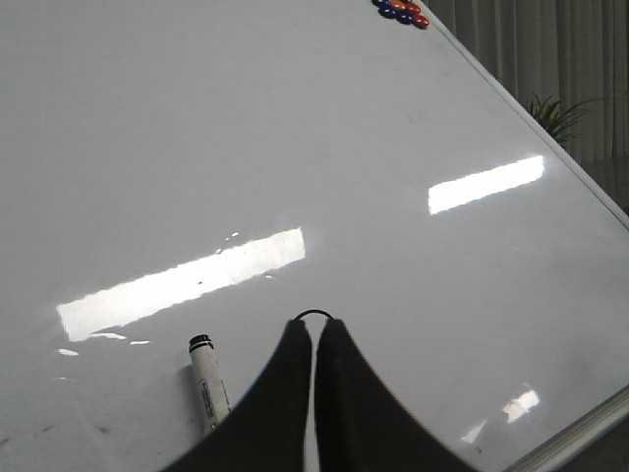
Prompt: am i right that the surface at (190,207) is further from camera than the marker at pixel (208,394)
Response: Yep

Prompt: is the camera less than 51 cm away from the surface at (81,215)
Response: Yep

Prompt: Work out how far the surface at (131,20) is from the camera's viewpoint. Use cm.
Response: 51.8

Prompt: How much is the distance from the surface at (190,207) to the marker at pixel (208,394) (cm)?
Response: 15.9

